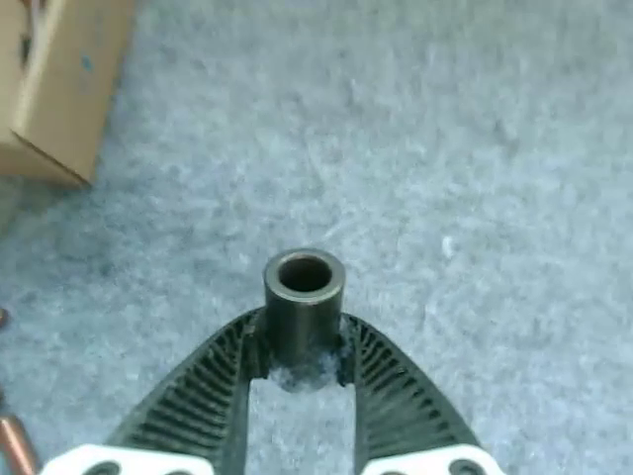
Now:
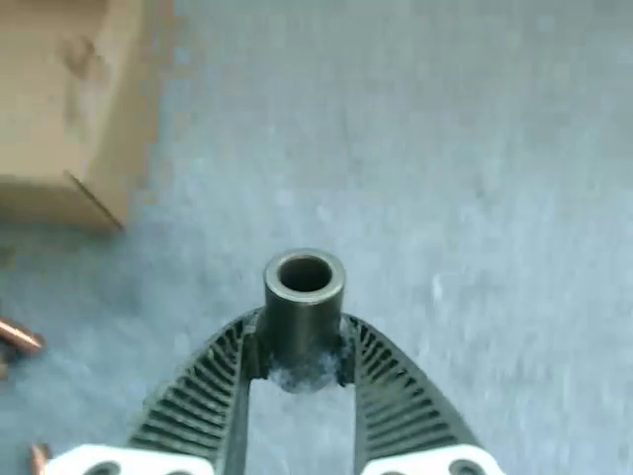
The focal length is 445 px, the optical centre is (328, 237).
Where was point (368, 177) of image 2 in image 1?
[369, 115]
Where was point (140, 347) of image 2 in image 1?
[117, 315]
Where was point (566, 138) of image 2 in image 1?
[597, 65]
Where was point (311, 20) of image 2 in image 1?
out of view
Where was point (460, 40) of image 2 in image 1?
out of view
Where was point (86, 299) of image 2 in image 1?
[51, 262]
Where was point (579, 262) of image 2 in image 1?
[605, 211]
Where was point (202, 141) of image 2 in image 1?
[173, 72]
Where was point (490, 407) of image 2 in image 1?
[501, 371]
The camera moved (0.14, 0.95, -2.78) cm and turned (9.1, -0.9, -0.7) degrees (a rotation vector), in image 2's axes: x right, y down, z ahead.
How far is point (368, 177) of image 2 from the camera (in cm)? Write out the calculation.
In image 1: (369, 115)
Lens distortion: small
Corrected for the turn = (369, 115) rotated by (-9.1, 0.9, 0.7) degrees = (376, 189)
Disparity in y = 189 − 177 = 12 px
Pixels from centre = 189 − 237 = -48 px
Depth = (focal length × move down − pixels from centre × move ahead) / disparity = (445 × 0.95 − (-48) × (-2.78)) / 12 = (422.75 − 133.44) / 12 = 289.31 / 12 = 24.1 cm
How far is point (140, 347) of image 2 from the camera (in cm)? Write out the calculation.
In image 1: (117, 315)
Lens distortion: small
Corrected for the turn = (117, 315) rotated by (-9.1, 0.9, 0.7) degrees = (116, 387)
Disparity in y = 387 − 347 = 40 px
Pixels from centre = 387 − 237 = 150 px
Depth = (focal length × move down − pixels from centre × move ahead) / disparity = (445 × 0.95 − 150 × (-2.78)) / 40 = (422.75 − (-417)) / 40 = 839.75 / 40 = 21.0 cm
